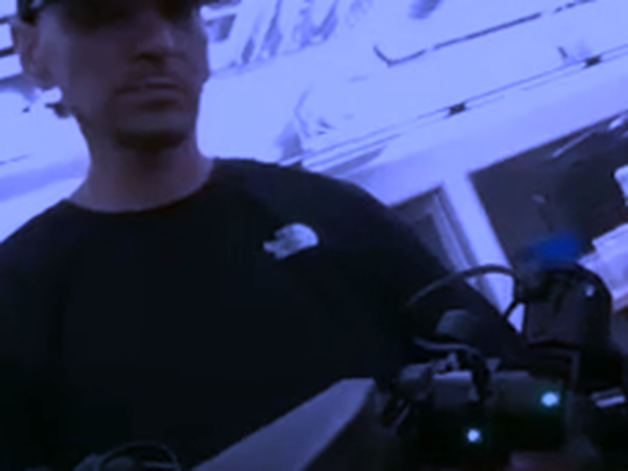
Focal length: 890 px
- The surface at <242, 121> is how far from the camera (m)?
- Estimated at 4.35 meters.
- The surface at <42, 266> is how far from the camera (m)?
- It's roughly 0.84 meters from the lens.
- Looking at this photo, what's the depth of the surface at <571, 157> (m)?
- The surface at <571, 157> sits about 4.48 meters away.
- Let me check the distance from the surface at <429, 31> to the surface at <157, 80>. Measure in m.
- They're about 3.72 meters apart.
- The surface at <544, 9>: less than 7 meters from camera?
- yes
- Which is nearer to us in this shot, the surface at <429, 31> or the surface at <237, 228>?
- The surface at <237, 228> is closer to the camera.
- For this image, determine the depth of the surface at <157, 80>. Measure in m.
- Estimated at 0.84 meters.
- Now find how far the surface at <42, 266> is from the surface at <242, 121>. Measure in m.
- Around 3.55 meters.
